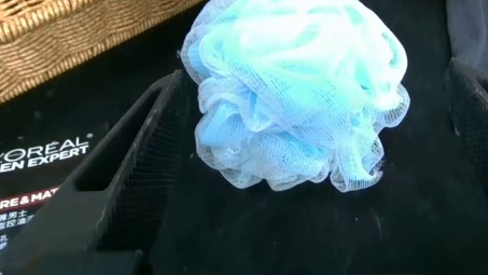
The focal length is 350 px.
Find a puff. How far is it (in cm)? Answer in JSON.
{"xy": [294, 81], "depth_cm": 17.6}
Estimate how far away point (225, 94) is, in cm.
19.0
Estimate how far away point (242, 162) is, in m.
0.209
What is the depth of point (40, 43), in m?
0.205
